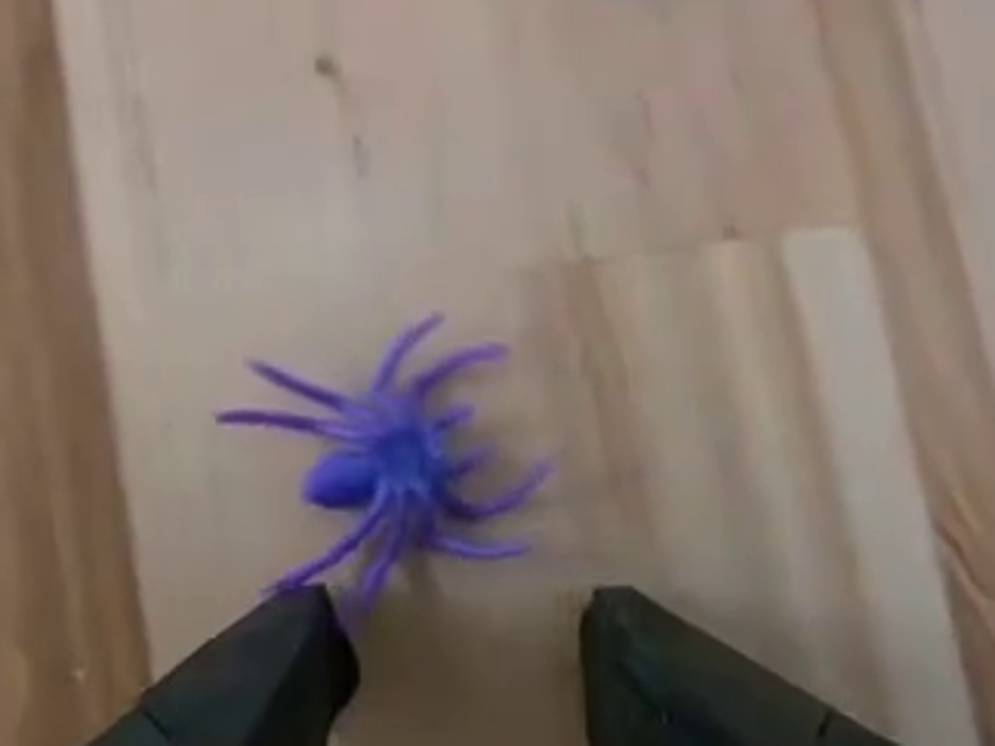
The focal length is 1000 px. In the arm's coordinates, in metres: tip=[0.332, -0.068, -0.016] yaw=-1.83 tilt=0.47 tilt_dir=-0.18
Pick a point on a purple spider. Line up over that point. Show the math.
Purple spider: pixel (392, 470)
Where the gripper would land: (461, 635)
Error right in the picture ≈ -0.007 m
Error up in the picture ≈ 0.018 m
Picture right, in the arm's axes = (cos(yaw), sin(yaw)) = (cos(-1.83), sin(-1.83)) = (-0.256, -0.967)
Picture up, in the arm's axes = (-sin(yaw), cos(yaw)) = (0.967, -0.256)
Move = error right × picture right + error up × picture up = -0.007 × (-0.256, -0.967) + 0.018 × (0.967, -0.256) = (0.019, 0.002) m
New position = tip + move = (0.332, -0.068) + (0.019, 0.002) = (0.351, -0.066) m
Length of the move = √(0.019² + 0.002²) = 0.019 m
Lined up before the move (within 0.02 m)? 0.019 < 0.02, so yes
